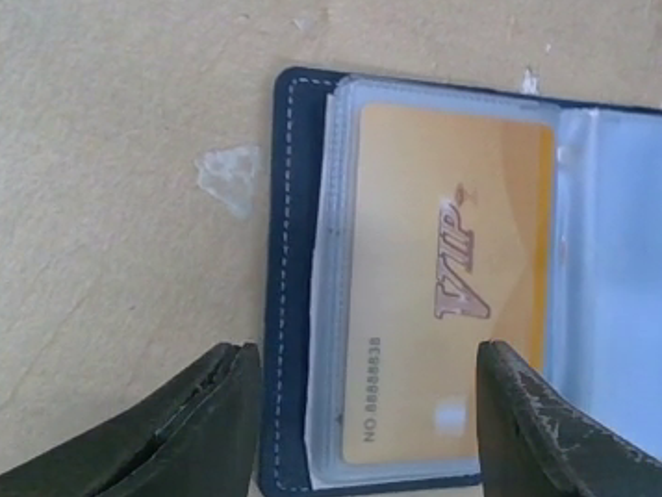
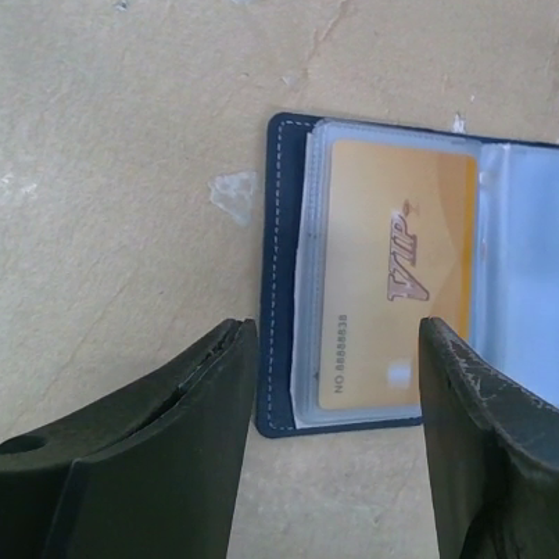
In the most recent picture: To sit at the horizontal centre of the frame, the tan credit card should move left.
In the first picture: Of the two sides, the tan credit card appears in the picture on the right.
